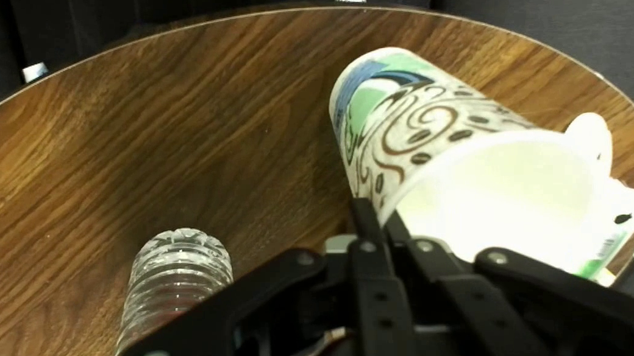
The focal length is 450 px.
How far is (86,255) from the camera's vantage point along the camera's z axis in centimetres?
29.1

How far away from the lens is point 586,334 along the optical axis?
10.6 centimetres

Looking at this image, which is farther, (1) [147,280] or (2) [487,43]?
(2) [487,43]

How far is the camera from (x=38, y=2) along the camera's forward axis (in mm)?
1131

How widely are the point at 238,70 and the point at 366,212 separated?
13.6 centimetres

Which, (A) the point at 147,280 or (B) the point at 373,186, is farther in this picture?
(A) the point at 147,280

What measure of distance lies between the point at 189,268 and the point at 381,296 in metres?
0.18

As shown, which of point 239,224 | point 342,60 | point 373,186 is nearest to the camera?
point 373,186

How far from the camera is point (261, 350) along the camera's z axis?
105mm

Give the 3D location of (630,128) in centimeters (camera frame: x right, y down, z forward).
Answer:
(22.5, -3.6, 33.5)

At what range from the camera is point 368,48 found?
0.26 meters

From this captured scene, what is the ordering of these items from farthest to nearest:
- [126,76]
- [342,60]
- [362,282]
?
[342,60] → [126,76] → [362,282]

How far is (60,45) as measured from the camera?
1195 millimetres

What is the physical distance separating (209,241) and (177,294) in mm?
56

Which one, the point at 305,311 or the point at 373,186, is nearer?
the point at 305,311

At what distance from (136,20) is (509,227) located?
1.25 m

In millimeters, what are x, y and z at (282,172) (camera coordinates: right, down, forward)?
(-23, -4, 290)

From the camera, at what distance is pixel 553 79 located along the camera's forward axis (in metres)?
0.30

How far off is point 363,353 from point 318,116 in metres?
0.21

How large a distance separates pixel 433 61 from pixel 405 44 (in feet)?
0.08

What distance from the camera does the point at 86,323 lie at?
0.32 metres

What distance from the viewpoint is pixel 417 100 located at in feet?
0.57

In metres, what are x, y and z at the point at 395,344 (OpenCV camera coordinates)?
(0.014, 0.031, 0.083)
